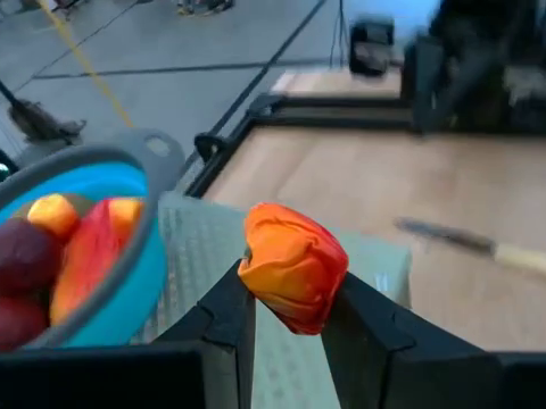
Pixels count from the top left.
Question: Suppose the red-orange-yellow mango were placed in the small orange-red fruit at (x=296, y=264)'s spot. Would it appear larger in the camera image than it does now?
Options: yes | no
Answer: yes

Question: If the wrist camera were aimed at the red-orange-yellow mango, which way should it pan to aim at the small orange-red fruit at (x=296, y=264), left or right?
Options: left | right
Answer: right

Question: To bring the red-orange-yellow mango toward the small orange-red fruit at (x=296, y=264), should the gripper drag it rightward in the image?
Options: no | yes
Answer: yes

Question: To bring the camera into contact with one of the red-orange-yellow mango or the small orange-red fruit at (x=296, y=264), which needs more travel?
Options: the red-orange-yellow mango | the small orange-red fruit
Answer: the red-orange-yellow mango

